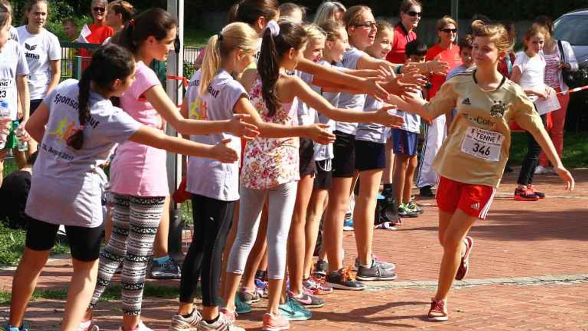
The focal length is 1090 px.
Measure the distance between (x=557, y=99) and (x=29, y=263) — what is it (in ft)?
33.0

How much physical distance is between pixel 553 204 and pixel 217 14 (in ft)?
101

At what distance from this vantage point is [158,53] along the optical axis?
6.34 m

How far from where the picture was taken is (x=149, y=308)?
716cm

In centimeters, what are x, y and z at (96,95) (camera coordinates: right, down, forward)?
(-103, -37, 565)

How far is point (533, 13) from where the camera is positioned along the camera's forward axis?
3409 centimetres

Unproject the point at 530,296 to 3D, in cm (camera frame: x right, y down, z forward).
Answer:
(170, 94, 782)

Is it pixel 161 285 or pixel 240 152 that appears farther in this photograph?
pixel 161 285

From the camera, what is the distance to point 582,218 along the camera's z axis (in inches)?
468

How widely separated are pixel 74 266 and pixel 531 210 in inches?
303

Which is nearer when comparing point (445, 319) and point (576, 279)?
point (445, 319)

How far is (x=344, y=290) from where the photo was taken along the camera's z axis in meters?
7.95

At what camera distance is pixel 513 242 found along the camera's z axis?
1028cm

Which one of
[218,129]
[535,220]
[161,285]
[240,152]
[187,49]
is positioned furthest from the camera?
[187,49]

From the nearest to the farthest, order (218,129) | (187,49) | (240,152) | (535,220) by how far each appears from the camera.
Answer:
(218,129) → (240,152) → (535,220) → (187,49)

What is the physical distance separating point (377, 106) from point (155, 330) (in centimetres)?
295

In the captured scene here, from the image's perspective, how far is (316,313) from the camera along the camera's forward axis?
7.19m

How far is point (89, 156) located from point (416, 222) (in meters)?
6.25

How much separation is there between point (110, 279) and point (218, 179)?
90 centimetres

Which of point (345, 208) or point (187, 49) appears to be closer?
point (345, 208)

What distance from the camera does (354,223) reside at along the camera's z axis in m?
8.27

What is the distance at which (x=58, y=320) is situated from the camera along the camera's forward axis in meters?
6.69

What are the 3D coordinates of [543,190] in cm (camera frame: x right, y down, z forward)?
(325, 32, 1416)
